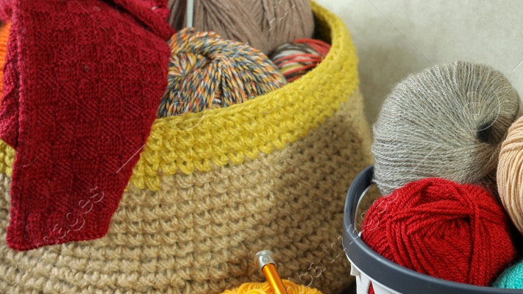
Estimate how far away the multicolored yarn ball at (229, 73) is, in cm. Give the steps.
Edge pixels: (159, 103), (286, 81)
Actual span ~ 11.5 cm
Apparent span = sqrt((286 - 159)**2 + (103 - 81)**2) = 129 px
Focal length ~ 940 px
Depth = focal length * actual span / apparent span = 940 * 11.5 / 129 = 83.8 cm
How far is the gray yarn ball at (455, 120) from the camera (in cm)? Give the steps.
Edge pixels: (379, 114), (520, 114)
Actual span ~ 11.2 cm
Apparent span = 520 - 379 = 141 px
Depth = focal length * actual span / apparent span = 940 * 11.2 / 141 = 74.7 cm
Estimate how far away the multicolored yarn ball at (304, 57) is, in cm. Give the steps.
Edge pixels: (283, 74), (330, 43)
Actual span ~ 5.6 cm
Apparent span = sqrt((330 - 283)**2 + (74 - 43)**2) = 56 px
Depth = focal length * actual span / apparent span = 940 * 5.6 / 56 = 94.0 cm
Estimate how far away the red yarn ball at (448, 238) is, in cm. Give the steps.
Edge pixels: (362, 221), (517, 252)
Actual span ~ 11.1 cm
Apparent span = sqrt((517 - 362)**2 + (252 - 221)**2) = 158 px
Depth = focal length * actual span / apparent span = 940 * 11.1 / 158 = 66.0 cm
